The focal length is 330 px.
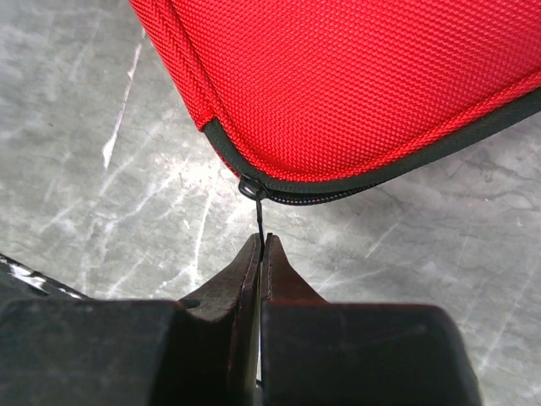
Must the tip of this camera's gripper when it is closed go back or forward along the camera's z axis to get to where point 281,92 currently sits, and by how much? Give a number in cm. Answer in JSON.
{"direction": "back", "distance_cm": 2.2}

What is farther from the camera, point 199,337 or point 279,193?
point 279,193

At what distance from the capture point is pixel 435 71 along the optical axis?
12.1cm

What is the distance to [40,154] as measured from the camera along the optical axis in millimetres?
242

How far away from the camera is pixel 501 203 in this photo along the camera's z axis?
7.74 inches

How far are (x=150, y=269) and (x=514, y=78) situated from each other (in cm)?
23.8

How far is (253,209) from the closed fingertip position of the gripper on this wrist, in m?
0.07

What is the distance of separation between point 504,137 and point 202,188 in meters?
0.19

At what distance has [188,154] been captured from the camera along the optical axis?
22.3 cm

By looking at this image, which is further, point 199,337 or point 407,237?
point 407,237

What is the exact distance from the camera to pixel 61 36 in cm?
22.4

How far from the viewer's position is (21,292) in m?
0.27

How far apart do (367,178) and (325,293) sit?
4.52 inches

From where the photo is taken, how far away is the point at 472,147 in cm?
19.4

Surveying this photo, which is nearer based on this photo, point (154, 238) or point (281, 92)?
point (281, 92)

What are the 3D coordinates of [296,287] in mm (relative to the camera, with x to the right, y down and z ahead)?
(5, 23, 87)

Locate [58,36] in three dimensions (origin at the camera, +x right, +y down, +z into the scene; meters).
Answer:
(-0.149, -0.112, 0.224)

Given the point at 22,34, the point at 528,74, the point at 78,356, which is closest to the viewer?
the point at 78,356

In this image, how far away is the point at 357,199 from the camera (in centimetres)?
21.0

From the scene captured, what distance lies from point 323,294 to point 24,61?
26.4 centimetres

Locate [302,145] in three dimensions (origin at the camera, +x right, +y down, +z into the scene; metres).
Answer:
(0.010, -0.022, 0.132)

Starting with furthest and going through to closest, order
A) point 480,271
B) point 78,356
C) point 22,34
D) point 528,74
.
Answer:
point 22,34
point 480,271
point 528,74
point 78,356

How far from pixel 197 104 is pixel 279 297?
0.09 m

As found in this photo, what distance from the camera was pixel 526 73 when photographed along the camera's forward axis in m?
0.12

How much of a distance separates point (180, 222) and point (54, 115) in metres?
0.12

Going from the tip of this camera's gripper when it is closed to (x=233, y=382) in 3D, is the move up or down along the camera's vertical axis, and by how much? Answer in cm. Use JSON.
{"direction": "down", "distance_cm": 1.7}

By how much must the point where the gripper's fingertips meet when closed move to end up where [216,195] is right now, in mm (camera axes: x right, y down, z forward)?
(-35, -22, 76)
